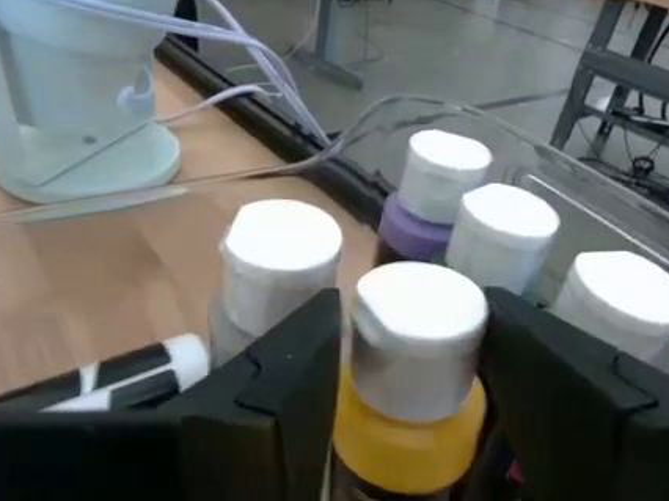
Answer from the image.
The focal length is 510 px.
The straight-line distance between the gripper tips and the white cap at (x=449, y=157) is 6.8 centimetres.
